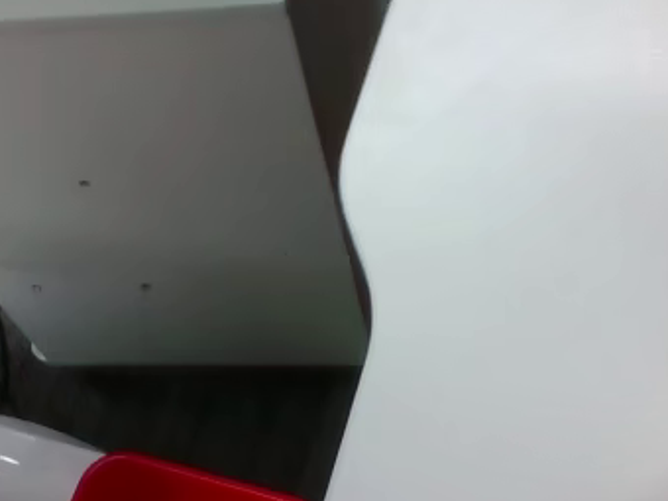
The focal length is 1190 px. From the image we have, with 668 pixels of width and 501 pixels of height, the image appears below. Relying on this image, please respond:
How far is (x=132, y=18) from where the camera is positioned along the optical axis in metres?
0.641

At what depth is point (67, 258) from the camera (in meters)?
0.915

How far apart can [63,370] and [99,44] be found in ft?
1.853

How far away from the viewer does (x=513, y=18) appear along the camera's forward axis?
35.8 centimetres

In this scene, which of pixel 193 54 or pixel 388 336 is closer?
pixel 388 336

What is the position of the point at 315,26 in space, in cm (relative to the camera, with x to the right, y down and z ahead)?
(-1.1, -13.5, 71.6)

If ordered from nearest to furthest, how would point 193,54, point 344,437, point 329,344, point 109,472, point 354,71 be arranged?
1. point 344,437
2. point 193,54
3. point 109,472
4. point 354,71
5. point 329,344

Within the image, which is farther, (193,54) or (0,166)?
(0,166)

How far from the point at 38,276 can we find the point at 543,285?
697 mm

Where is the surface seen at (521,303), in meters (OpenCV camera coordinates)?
(0.048, 0.014, 0.315)

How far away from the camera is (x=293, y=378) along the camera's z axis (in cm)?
111.6

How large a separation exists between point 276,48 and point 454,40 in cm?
31.0

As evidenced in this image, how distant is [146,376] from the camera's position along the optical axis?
1.143 m

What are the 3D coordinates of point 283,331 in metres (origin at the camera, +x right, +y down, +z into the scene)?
(-0.043, 0.069, 1.013)

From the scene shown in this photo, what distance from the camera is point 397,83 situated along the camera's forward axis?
1.161 ft

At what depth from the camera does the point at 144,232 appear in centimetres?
86.8

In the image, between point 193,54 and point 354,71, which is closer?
point 193,54

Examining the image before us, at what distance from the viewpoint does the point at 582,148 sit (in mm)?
334

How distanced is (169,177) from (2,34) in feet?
0.558

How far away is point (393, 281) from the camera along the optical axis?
0.324 m

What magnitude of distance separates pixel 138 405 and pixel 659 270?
871mm

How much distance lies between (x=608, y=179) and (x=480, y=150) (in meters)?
0.035

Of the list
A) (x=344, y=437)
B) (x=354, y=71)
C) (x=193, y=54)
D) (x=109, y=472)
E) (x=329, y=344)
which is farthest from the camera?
(x=329, y=344)
